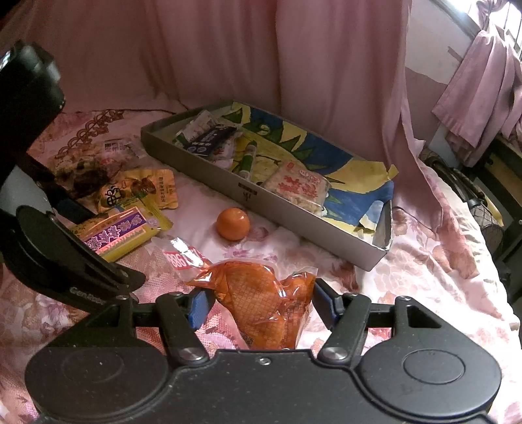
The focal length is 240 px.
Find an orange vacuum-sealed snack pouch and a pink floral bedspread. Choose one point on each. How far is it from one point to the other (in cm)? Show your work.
Orange vacuum-sealed snack pouch: pixel (269, 310), depth ~ 11.5 cm
Pink floral bedspread: pixel (446, 270), depth ~ 30.3 cm
Gap in the image plane ~ 29.0 cm
Depth gap = 30.3 - 11.5 = 18.8 cm
Total distance = sqrt(gap in the image plane**2 + depth gap**2) = sqrt(29.0**2 + 18.8**2) = 34.6 cm
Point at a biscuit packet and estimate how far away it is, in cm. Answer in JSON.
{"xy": [124, 227], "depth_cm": 19.7}
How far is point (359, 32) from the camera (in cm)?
33.5
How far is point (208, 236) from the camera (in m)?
0.24
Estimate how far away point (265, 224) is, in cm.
27.3
